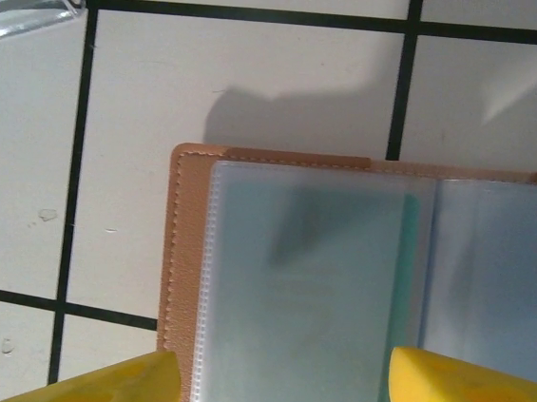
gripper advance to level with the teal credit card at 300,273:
0.022 meters
